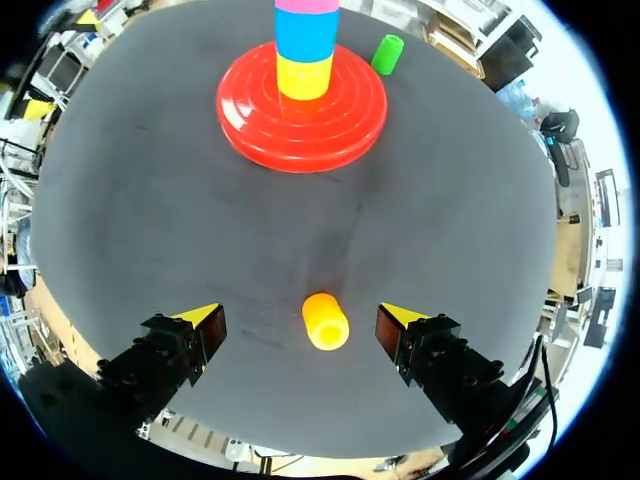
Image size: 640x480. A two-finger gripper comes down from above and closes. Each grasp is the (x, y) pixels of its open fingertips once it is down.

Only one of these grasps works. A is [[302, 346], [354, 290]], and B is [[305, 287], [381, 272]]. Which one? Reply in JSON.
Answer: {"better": "A", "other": "misses"}

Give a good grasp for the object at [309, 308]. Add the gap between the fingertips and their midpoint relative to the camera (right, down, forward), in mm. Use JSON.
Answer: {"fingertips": [[293, 326], [352, 307]], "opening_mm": 49, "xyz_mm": [12, 65, 156]}

